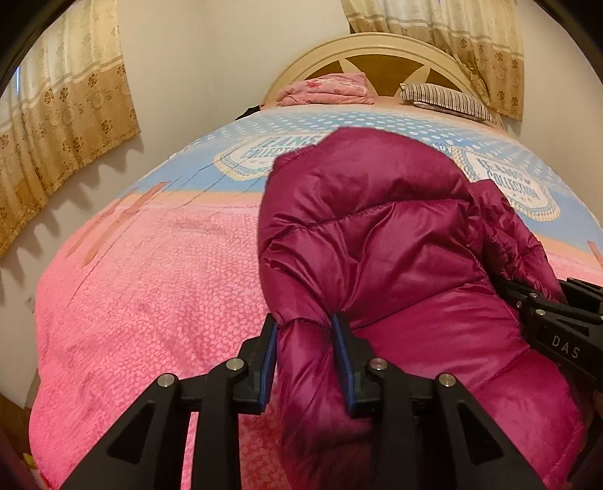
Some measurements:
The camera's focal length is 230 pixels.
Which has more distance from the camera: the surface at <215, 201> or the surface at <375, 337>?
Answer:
The surface at <215, 201>
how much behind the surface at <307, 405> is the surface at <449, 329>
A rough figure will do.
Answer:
0.04 meters
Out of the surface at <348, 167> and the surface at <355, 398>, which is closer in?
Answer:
The surface at <355, 398>
